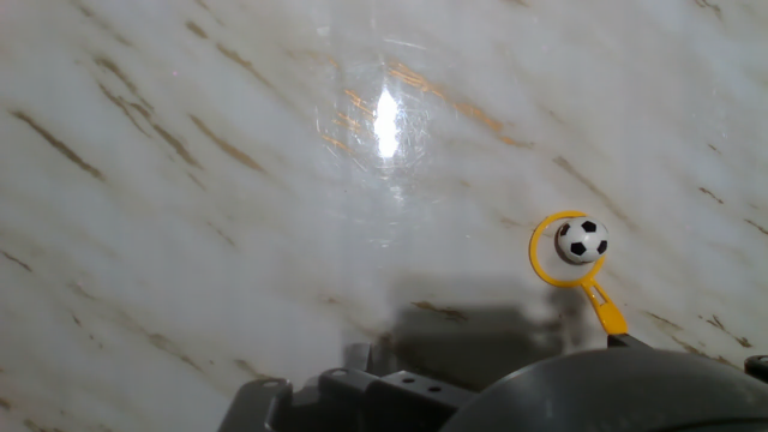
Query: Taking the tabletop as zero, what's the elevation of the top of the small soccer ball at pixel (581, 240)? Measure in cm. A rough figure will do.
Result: It reaches 3 centimeters.
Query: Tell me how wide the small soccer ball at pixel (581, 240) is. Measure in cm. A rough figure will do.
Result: Roughly 3 centimeters.
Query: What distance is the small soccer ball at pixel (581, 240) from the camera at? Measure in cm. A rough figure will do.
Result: Roughly 40 centimeters.
